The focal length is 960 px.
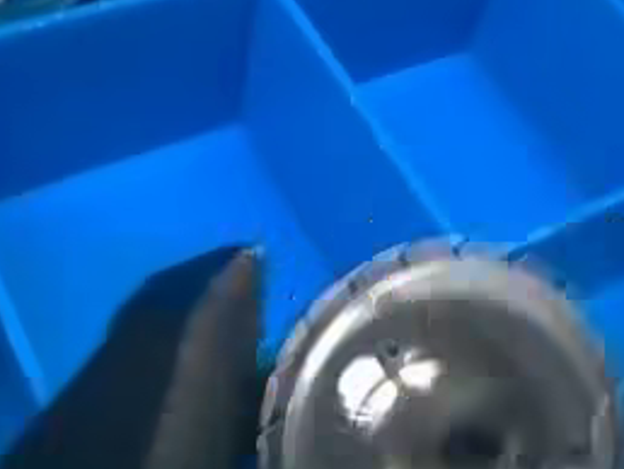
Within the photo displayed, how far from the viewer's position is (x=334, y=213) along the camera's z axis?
149mm

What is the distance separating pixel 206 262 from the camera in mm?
98

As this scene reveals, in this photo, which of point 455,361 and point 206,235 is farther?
point 206,235

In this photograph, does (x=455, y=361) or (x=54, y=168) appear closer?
(x=455, y=361)

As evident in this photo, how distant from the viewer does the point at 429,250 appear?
9.9 centimetres

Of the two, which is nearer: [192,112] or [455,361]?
[455,361]

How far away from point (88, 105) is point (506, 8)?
78mm

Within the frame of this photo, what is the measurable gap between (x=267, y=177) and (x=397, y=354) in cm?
7.4

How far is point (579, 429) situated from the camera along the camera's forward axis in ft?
0.30

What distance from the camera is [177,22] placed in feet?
0.48

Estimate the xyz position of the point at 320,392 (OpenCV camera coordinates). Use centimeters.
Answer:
(0.1, 1.5, 9.3)

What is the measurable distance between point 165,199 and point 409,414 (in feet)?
0.25

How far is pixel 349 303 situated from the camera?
0.10 metres

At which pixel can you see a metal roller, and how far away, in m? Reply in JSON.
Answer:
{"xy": [441, 438], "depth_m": 0.093}

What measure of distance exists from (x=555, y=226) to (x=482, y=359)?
0.04 m

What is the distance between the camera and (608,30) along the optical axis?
156 mm

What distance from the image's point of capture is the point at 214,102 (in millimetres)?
161

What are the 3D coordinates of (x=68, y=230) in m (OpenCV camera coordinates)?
(-0.038, -0.001, 0.151)
